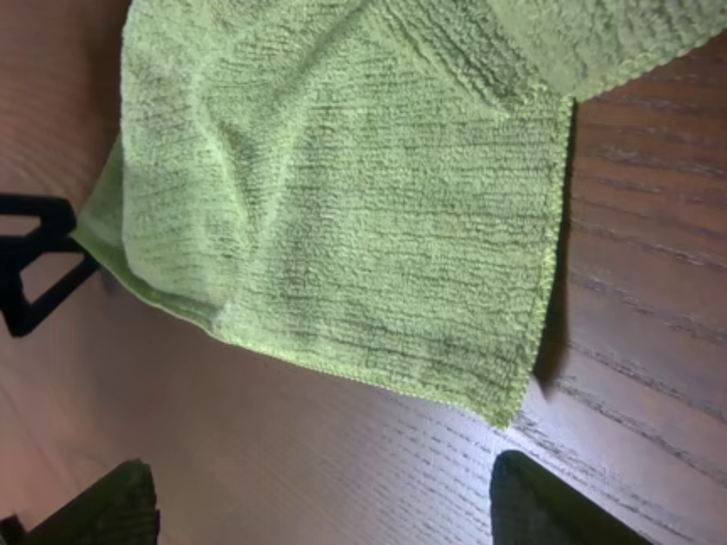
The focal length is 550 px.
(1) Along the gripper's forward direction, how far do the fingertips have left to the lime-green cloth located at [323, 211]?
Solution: approximately 14.5 cm
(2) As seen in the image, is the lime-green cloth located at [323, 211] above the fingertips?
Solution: yes
